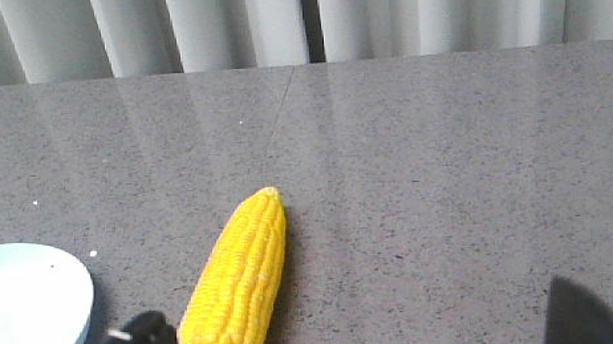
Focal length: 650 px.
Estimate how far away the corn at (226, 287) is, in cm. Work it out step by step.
Physical size ~ 4.5 cm
Edges: (199, 279), (273, 301)
Apparent size = sqrt((273 - 199)**2 + (301 - 279)**2) = 77 px
Depth = focal length * physical size / apparent size = 650 * 4.5 / 77 = 38.0 cm
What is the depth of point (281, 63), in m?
0.78
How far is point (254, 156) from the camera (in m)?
0.60
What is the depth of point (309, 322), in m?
0.41
